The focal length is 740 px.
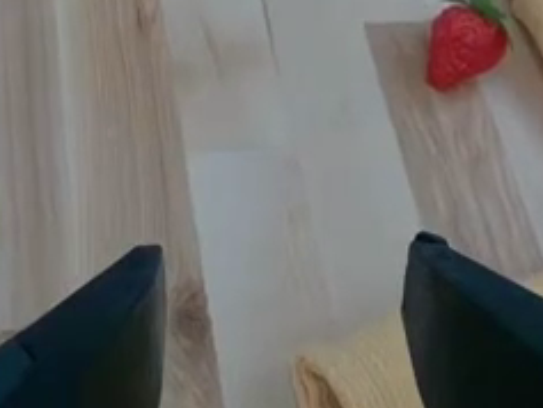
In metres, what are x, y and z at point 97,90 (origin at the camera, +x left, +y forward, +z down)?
(0.068, 0.283, -0.044)

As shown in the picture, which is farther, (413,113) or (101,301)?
(413,113)

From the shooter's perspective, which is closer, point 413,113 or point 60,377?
point 60,377

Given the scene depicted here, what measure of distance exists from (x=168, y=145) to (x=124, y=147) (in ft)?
0.055

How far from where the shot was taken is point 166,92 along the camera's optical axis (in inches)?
11.41

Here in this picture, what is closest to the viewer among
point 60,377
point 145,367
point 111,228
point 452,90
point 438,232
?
point 60,377

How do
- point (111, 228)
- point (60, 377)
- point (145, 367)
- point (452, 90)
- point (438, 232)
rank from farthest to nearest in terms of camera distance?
point (452, 90)
point (438, 232)
point (111, 228)
point (145, 367)
point (60, 377)

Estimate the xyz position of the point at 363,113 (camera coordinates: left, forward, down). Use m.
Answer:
(-0.037, 0.307, -0.038)

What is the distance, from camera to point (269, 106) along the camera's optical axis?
0.978 ft

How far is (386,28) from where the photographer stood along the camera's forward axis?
1.070ft

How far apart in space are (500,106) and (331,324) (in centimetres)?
12.6

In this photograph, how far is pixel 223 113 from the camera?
0.960ft

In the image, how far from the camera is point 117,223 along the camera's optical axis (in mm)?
265

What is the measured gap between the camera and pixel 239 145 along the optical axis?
289mm

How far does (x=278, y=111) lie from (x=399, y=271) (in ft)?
0.256

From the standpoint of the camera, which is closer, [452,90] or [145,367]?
[145,367]

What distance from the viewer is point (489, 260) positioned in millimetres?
294

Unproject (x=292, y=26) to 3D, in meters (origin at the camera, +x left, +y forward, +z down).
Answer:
(-0.008, 0.316, -0.076)

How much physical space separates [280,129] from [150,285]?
0.209 metres

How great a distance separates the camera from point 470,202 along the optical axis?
0.991ft

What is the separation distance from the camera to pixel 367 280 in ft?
0.917

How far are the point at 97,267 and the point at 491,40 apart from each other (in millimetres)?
179

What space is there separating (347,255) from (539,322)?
0.201m
